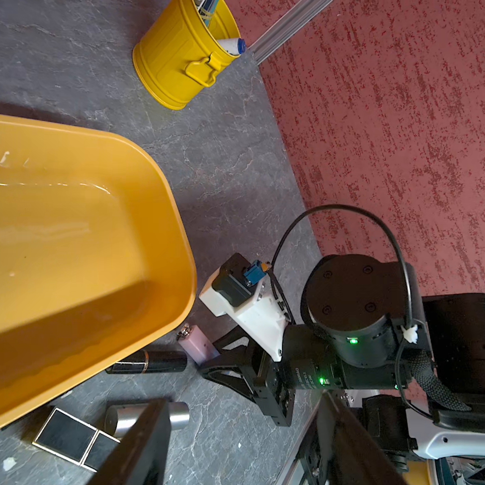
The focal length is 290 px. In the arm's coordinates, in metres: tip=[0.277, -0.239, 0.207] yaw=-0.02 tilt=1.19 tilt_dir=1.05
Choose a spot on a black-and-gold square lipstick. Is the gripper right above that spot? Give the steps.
Black-and-gold square lipstick: at (70, 434)
Spot straight below the gripper: (36, 414)
Offset right in the image: about 0.019 m
Offset up in the image: about -0.013 m
Image right, in the arm's axes = (cos(yaw), sin(yaw)) = (cos(-0.02), sin(-0.02)) = (1.000, -0.020)
Image up, in the arm's axes = (-sin(yaw), cos(yaw)) = (0.020, 1.000)
Move = offset right * image right + offset up * image up = 0.019 * (1.000, -0.020) + (-0.013) * (0.020, 1.000) = (0.019, -0.013) m
Target = tip + move = (0.277, -0.239) + (0.019, -0.013) = (0.296, -0.252) m
Length of the move = sqrt(0.019^2 + (-0.013)^2) = 0.023 m
Lined up (within 0.02 m)? 0.023 >= 0.02, so no
